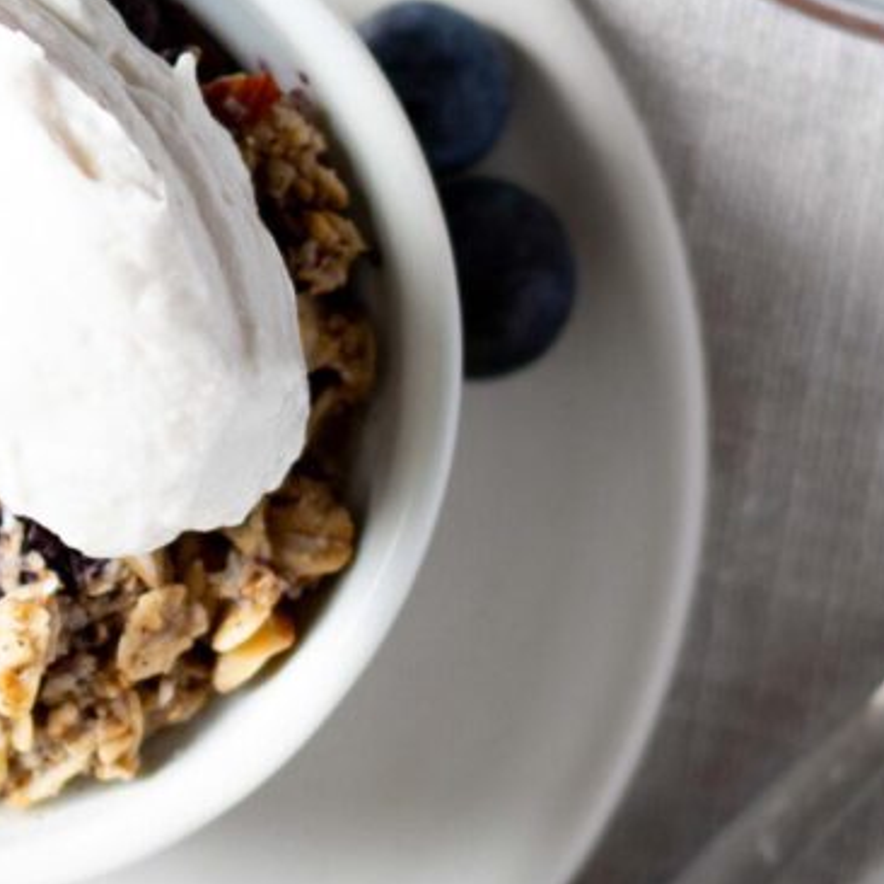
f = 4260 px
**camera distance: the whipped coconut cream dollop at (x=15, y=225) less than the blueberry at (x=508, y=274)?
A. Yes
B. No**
A. Yes

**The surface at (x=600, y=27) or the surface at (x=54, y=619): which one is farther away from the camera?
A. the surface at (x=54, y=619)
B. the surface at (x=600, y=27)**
B. the surface at (x=600, y=27)

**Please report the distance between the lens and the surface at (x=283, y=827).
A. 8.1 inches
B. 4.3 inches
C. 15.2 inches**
C. 15.2 inches

